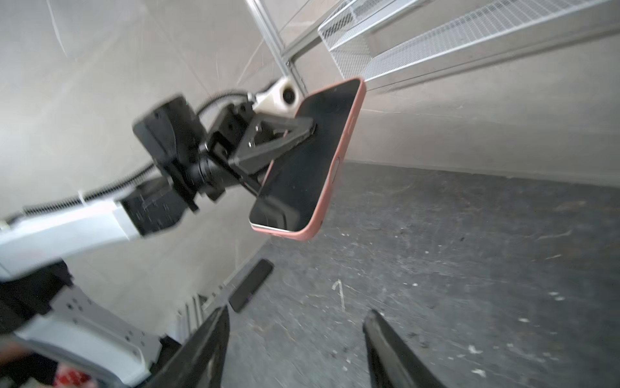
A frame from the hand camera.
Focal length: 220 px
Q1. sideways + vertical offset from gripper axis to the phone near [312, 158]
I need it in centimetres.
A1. 1.5 centimetres to the right, 3.3 centimetres up

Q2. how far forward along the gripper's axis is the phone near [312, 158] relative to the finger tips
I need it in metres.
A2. 0.106 metres

